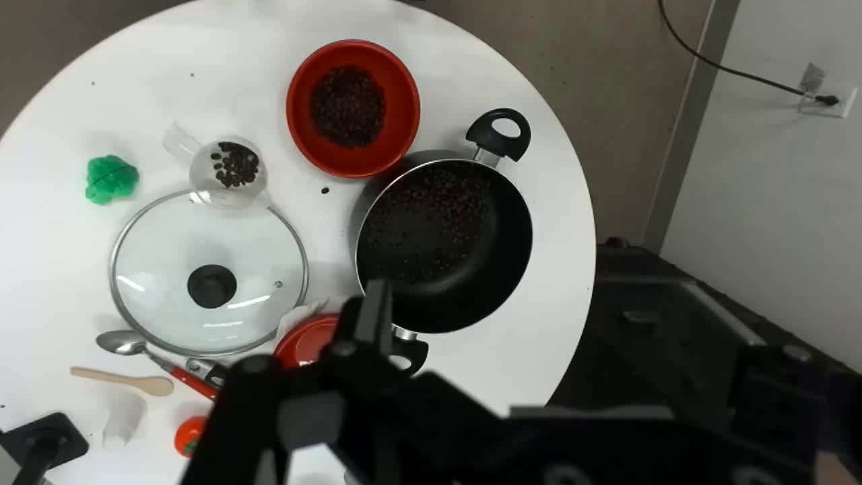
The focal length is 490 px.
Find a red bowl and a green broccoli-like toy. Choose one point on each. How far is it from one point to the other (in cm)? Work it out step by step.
Red bowl: pixel (357, 162), depth ≈ 67.2 cm
Green broccoli-like toy: pixel (112, 176), depth ≈ 56.2 cm
Offset across the image ≈ 26.5 cm
Depth offset = 67.2 − 56.2 = 11.0 cm
Total distance = √(offset across the image² + depth offset²) = √(26.5² + 11.0²) = 28.7 cm
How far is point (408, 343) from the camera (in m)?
0.725
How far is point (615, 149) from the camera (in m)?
1.725
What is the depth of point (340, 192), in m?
0.687
